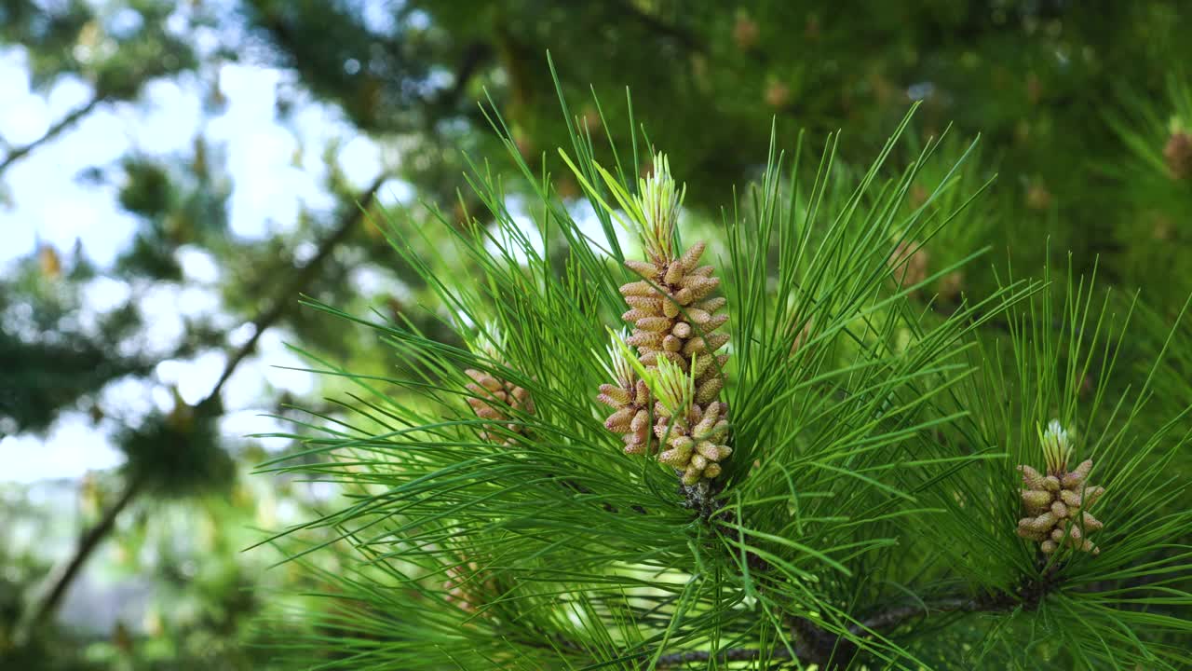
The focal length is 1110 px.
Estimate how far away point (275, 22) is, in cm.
74.6
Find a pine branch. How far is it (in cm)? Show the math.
Position in the image: (875, 623)
Edges: (656, 666), (1054, 587)
Span in pixels = √((1054 - 656)² + (666 - 587)²) = 406 px
True span ≈ 11.8 cm
Depth = focal length · true span / span in pixels = 1110 · 11.8 / 406 = 32.3 cm
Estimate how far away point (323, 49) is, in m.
0.763
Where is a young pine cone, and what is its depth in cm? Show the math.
Position in the image: (670, 345)
Edges: (660, 154), (686, 484)
Span in pixels = √((686 - 660)² + (484 - 154)²) = 331 px
True span ≈ 8.6 cm
Depth = focal length · true span / span in pixels = 1110 · 8.6 / 331 = 28.8 cm
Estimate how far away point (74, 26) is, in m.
1.053
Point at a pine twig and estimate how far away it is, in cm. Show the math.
Position in the image: (234, 361)
Edges: (24, 637), (382, 174)
Span in pixels = √((382 - 24)² + (637 - 174)²) = 585 px
True span ≈ 41.3 cm
Depth = focal length · true span / span in pixels = 1110 · 41.3 / 585 = 78.4 cm
